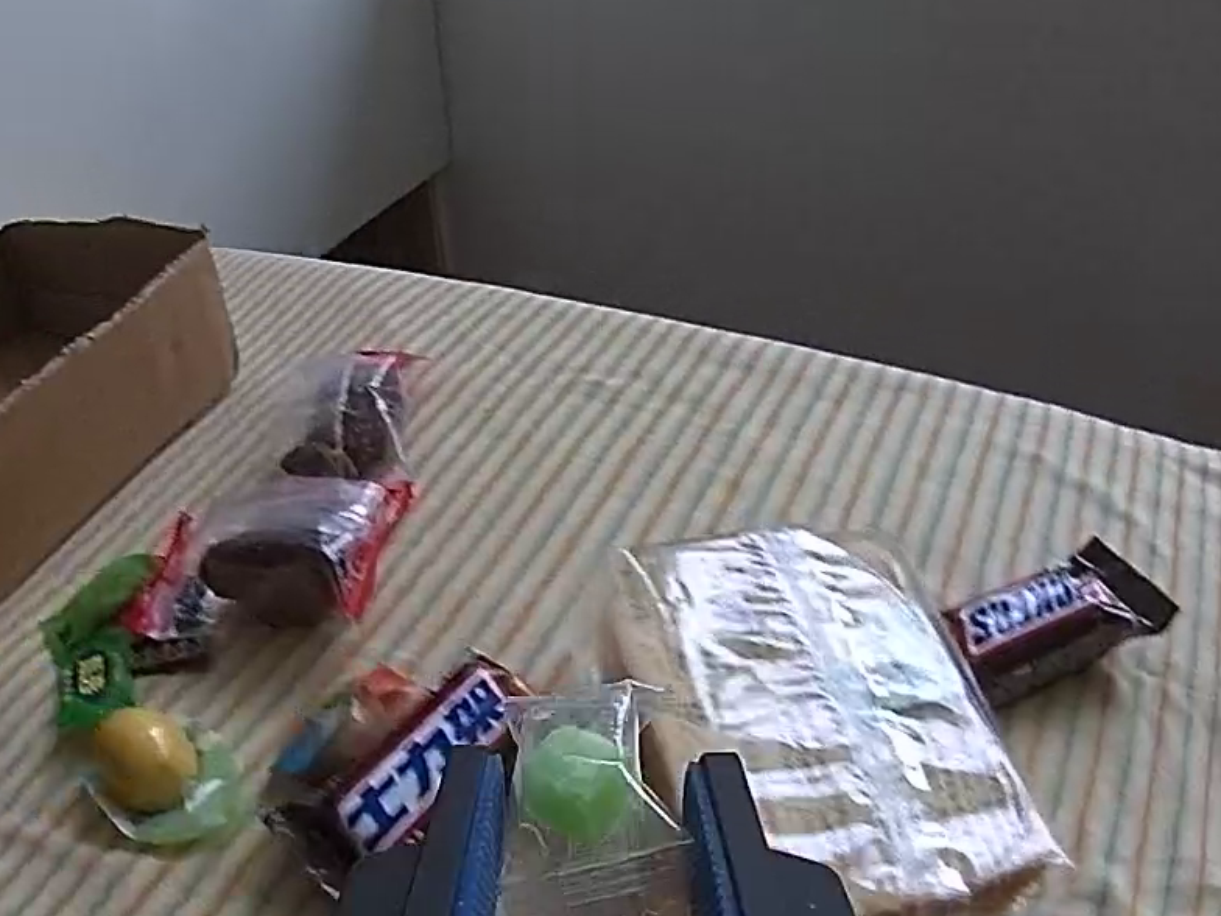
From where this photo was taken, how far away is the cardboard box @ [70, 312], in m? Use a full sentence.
The cardboard box @ [70, 312] lies at roughly 0.387 meters from the camera.

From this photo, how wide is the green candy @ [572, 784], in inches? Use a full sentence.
To grasp the green candy @ [572, 784], the gripper must open about 0.6 inches.

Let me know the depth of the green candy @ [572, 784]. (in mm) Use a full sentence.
The estimated depth of the green candy @ [572, 784] from the camera is 114 millimeters.

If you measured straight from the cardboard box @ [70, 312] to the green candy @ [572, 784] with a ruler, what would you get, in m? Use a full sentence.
The direct distance between the cardboard box @ [70, 312] and the green candy @ [572, 784] works out to 0.384 meters.

